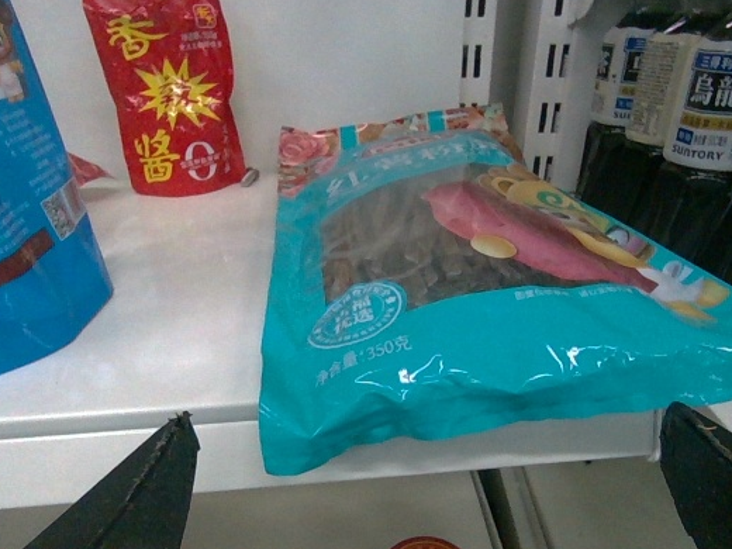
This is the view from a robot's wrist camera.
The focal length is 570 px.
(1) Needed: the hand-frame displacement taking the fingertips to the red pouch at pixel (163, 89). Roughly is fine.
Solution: Move 164 mm to the left, 1 mm up and 376 mm forward.
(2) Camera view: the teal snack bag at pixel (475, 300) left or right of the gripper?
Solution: That's right.
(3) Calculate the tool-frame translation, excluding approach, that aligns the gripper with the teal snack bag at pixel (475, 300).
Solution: In the gripper's frame, pointing the fingers straight at the teal snack bag at pixel (475, 300) calls for a shift of 30 mm to the right and 34 mm down.
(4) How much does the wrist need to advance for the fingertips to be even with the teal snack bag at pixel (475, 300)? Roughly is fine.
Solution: Still 112 mm.
